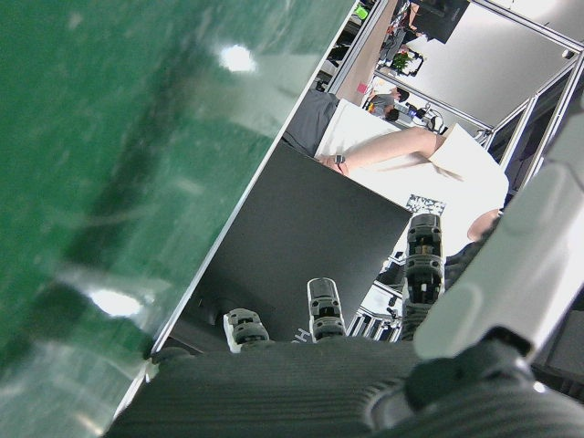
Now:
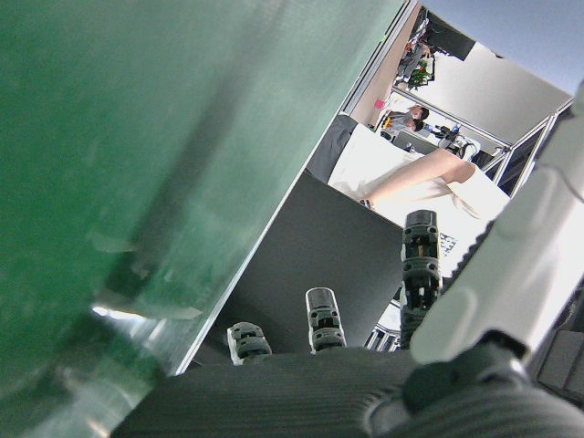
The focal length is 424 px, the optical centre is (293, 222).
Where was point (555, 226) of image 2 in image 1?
moved
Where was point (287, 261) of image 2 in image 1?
[271, 236]
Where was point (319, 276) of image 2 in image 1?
[305, 251]
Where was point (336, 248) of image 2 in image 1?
[320, 221]
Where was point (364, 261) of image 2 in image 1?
[349, 234]
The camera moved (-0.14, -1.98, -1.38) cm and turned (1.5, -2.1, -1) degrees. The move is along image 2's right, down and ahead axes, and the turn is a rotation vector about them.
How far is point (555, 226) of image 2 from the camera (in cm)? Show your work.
Same point in image 1: it moved, so can't triangulate
Estimated depth ≈ 6.9 cm
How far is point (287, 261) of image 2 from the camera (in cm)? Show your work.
Same point in image 1: (271, 236)
Lens distortion: small
Without the rotation = (271, 236) rotated by (-1.5, 2.1, 1) degrees = (286, 247)
Parallax in y = 247 - 261 = -14 px
Pixels from centre = 247 - 222 = 25 px
Depth = (focal length * move down - pixels from centre * move ahead) / parallax = (424 * (-1.98) - 25 * (-1.38)) / (-14) = (-839.52 - (-34.5)) / (-14) = -805.02 / (-14) = 57.5 cm
